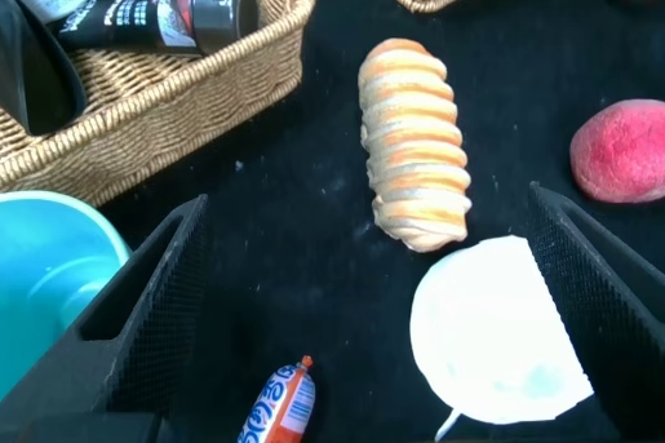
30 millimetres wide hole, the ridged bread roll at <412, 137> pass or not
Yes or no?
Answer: no
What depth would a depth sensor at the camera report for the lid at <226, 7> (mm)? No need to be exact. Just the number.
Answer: 244
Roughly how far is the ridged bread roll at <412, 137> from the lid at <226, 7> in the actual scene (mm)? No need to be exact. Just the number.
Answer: 134
